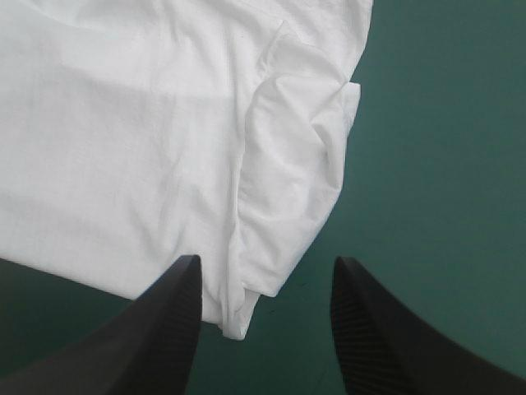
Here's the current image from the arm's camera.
Tell me whether the white fabric at pixel (173, 127) is left or right of the end effector. Return JSON.
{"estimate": "left"}
How far in front of the tool tip does the white fabric at pixel (173, 127) sit along the gripper's pointing direction, ignoring sideways offset? Use cm. Return JSON.
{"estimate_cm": 22.7}
